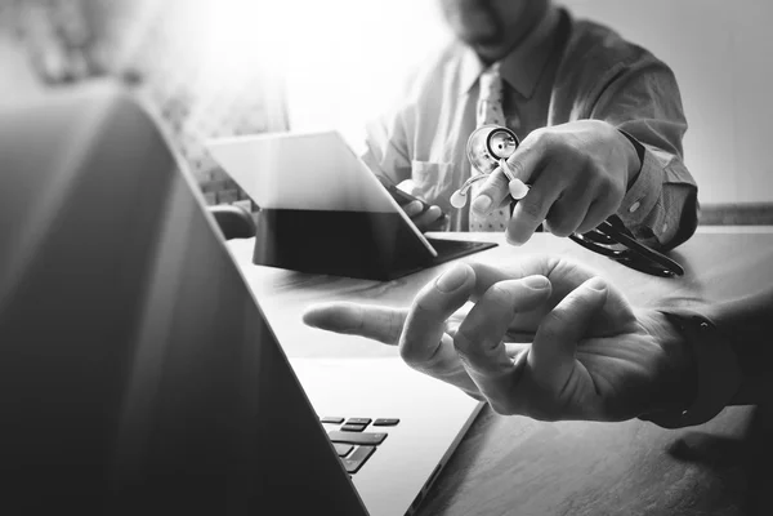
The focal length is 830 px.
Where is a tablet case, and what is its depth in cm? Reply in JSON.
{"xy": [348, 243], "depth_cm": 96.2}
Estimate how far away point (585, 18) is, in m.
0.781
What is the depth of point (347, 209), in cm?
92.9
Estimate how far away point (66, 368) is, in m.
0.383
